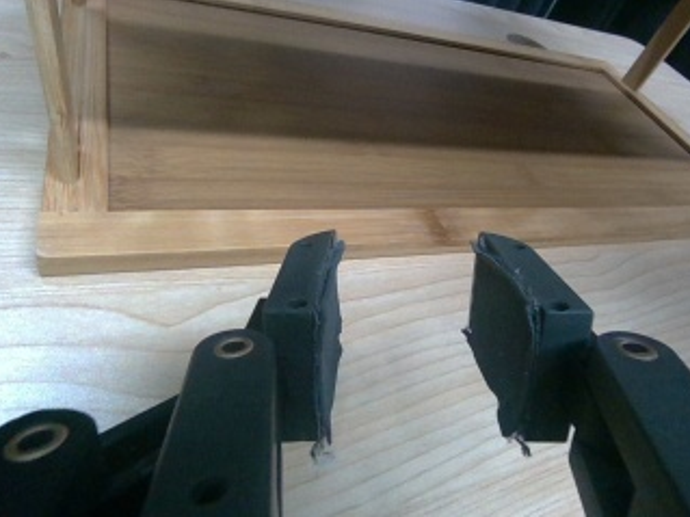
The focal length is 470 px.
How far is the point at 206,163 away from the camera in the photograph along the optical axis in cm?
20.6

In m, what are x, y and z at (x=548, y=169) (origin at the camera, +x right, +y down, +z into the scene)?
(0.128, -0.056, 0.290)

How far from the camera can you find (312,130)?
0.803 feet

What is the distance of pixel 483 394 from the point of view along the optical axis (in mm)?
172

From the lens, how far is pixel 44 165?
0.19 m

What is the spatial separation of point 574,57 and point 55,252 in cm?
46.8

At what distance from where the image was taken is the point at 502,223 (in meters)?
0.23

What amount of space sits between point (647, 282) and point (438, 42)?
9.45 inches

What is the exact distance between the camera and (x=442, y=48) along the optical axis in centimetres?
36.8

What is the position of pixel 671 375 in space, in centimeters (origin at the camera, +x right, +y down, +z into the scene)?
(4.5, 1.6, 6.3)

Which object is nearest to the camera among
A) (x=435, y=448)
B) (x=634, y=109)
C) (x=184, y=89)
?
(x=435, y=448)

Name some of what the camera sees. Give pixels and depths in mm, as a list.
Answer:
- bottom shelf (392, 161): 247 mm

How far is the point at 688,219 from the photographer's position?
28.9 cm

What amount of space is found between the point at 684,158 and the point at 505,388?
1.262 feet

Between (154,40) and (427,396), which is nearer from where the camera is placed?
(427,396)

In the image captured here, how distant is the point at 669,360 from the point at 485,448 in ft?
0.34

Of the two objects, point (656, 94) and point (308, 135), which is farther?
point (656, 94)

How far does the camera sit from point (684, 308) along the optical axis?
0.794 ft
